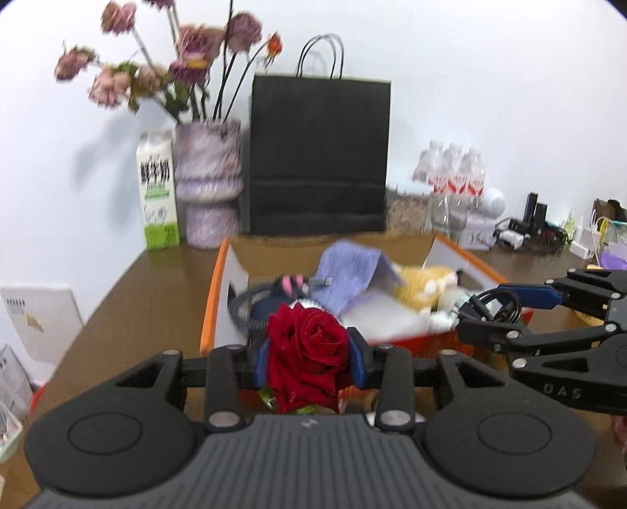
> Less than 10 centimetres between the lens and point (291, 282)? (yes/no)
no
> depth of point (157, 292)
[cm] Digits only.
39.0
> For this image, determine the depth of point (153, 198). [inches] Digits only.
19.7
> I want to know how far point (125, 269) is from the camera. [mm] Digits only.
651
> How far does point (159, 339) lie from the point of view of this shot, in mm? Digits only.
298
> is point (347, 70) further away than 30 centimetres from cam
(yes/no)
yes
